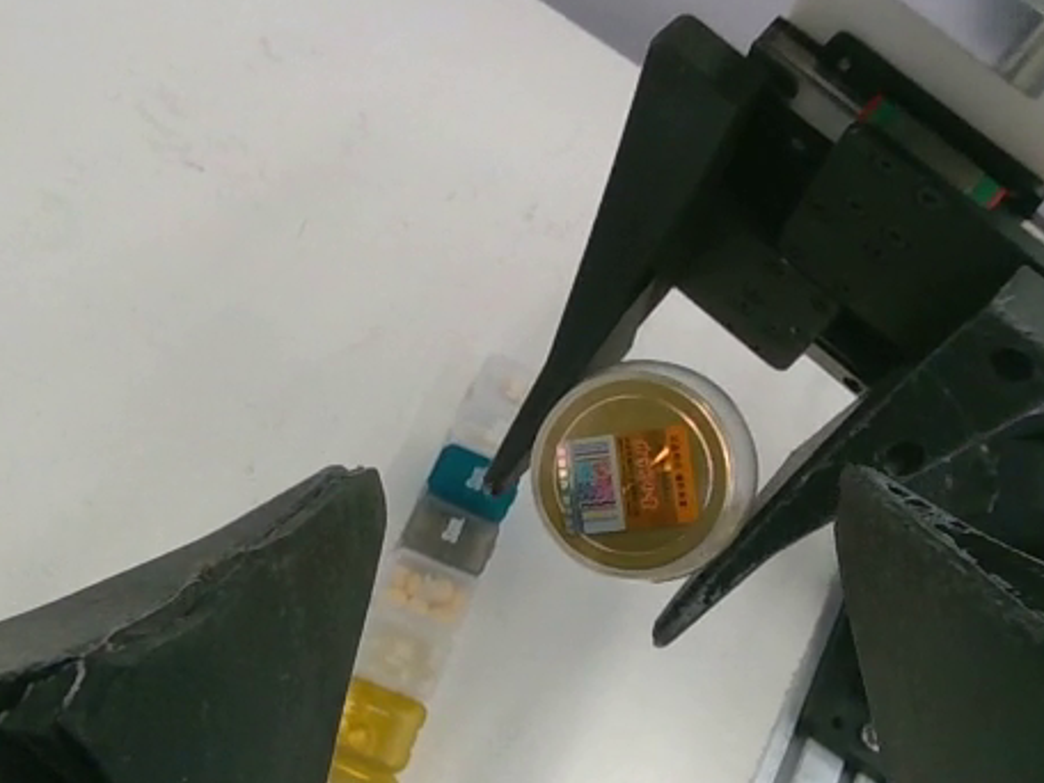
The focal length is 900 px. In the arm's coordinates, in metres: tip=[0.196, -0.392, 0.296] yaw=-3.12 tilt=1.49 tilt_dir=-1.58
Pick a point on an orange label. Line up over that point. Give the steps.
Orange label: pixel (660, 491)
Spot straight below the gripper: (556, 547)
Error right in the image ~ 0.016 m
Error up in the image ~ 0.009 m
Image right, in the arm's axes = (cos(yaw), sin(yaw)) = (cos(-3.12), sin(-3.12)) = (-1.000, -0.022)
Image up, in the arm's axes = (-sin(yaw), cos(yaw)) = (0.022, -1.000)
Move = error right * image right + error up * image up = 0.016 * (-1.000, -0.022) + 0.009 * (0.022, -1.000) = (-0.016, -0.009) m
New position = tip + move = (0.196, -0.392) + (-0.016, -0.009) = (0.180, -0.401) m
Distance to move = sqrt((-0.016)**2 + (-0.009)**2) = 0.018 m
Lined up to begin with (within 0.02 m)? 0.018 < 0.02, so yes
